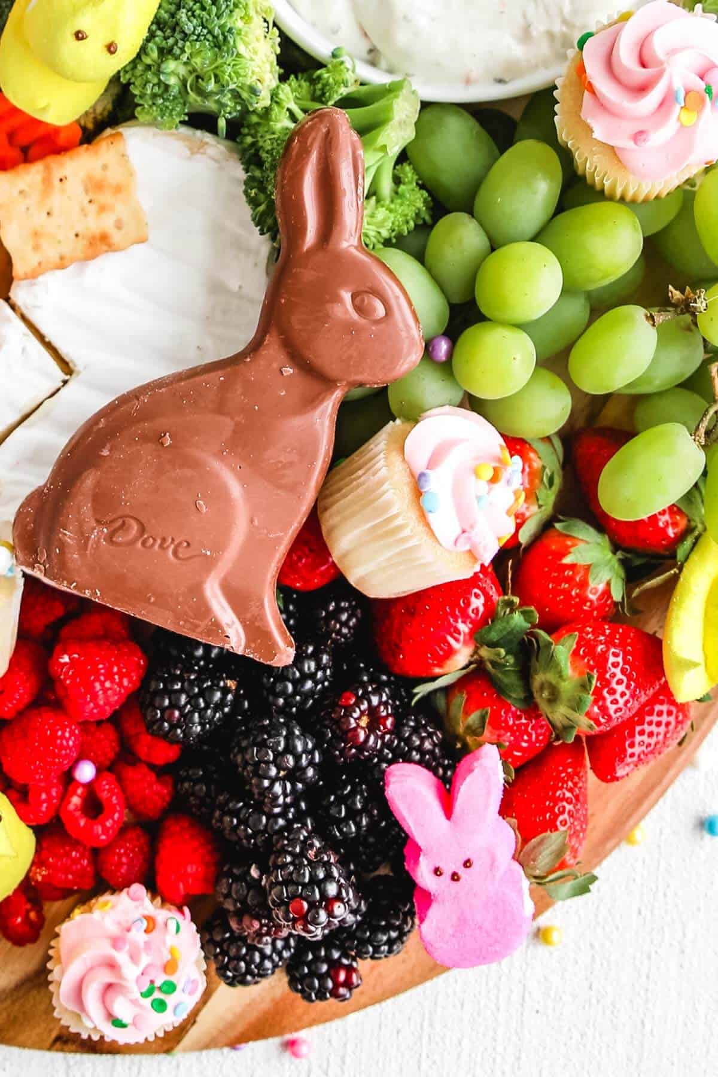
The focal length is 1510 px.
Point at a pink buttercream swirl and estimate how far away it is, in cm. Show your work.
Position in the image: (461, 483)
Opposite edges: (438, 407), (491, 559)
Size in the image = √((491 − 438)² + (559 − 407)²) = 161 px
Actual size ≈ 4.1 cm
Depth = focal length × actual size / size in the image = 1510 × 4.1 / 161 = 38.5 cm
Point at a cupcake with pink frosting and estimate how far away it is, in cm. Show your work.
Position in the image: (421, 504)
Opposite edges: (335, 558), (507, 450)
Size in the image = √((507 − 335)² + (558 − 450)²) = 203 px
Actual size ≈ 5.2 cm
Depth = focal length × actual size / size in the image = 1510 × 5.2 / 203 = 38.7 cm
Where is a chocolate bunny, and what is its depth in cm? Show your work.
Position in the image: (233, 432)
Opposite edges: (121, 608), (362, 156)
Size in the image = √((362 − 121)² + (608 − 156)²) = 512 px
Actual size ≈ 12.3 cm
Depth = focal length × actual size / size in the image = 1510 × 12.3 / 512 = 36.3 cm
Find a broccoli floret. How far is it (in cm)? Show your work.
Position in the image: (374, 134)
Opposite edges: (252, 112), (431, 200)
Size in the image = √((431 − 252)² + (200 − 112)²) = 199 px
Actual size ≈ 5.1 cm
Depth = focal length × actual size / size in the image = 1510 × 5.1 / 199 = 38.7 cm
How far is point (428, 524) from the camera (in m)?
0.39
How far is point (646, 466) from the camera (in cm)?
38.7
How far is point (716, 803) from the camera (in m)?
0.48
